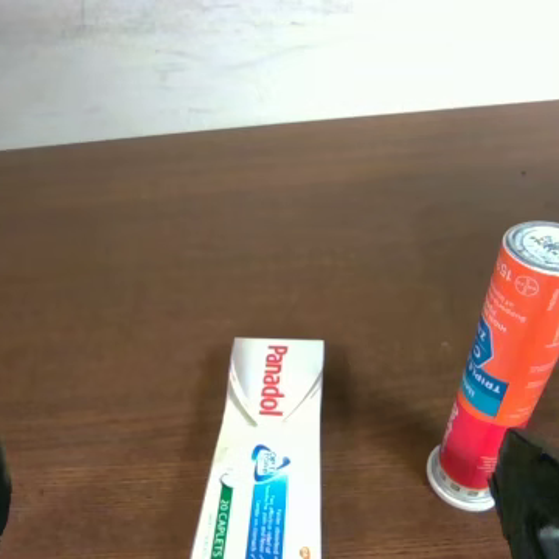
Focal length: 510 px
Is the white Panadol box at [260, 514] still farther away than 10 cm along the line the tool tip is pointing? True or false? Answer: false
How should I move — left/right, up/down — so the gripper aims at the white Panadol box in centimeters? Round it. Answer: 0 cm right, 10 cm down
